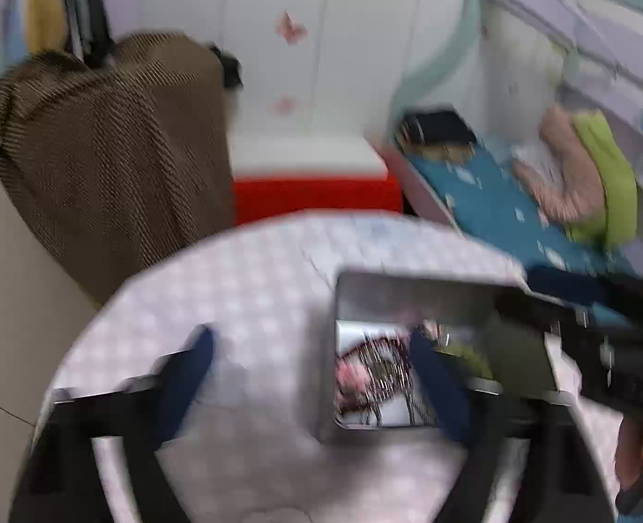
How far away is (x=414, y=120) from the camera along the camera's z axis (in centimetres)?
102.3

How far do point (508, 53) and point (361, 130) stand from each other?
3.143 feet

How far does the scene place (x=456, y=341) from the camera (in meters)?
0.213

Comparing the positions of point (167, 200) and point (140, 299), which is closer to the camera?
point (140, 299)

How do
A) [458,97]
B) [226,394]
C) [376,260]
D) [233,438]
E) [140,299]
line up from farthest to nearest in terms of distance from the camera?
[458,97]
[376,260]
[140,299]
[226,394]
[233,438]

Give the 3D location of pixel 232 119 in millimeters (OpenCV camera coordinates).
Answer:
(-380, -609, 1083)

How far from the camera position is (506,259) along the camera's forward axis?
0.965 ft

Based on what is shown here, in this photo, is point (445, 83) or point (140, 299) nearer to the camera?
point (140, 299)

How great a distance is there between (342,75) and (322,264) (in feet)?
3.616

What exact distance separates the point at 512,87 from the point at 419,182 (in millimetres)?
930

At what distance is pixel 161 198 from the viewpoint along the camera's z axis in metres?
0.470

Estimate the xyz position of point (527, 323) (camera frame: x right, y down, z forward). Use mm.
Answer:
(99, 30, 109)

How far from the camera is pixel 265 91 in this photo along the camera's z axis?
1.024 metres

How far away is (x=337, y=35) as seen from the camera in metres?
0.887

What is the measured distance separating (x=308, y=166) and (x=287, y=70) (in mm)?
439

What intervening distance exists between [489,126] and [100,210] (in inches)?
68.65

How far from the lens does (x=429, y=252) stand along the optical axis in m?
0.285

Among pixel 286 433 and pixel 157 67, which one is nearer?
pixel 286 433

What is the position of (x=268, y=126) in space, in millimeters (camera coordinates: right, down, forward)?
(-231, -592, 1146)

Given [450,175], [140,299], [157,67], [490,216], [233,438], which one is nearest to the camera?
[233,438]

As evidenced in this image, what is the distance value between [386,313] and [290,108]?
114.9cm

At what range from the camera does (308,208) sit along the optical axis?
108.6 centimetres

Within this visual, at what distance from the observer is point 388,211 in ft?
3.849
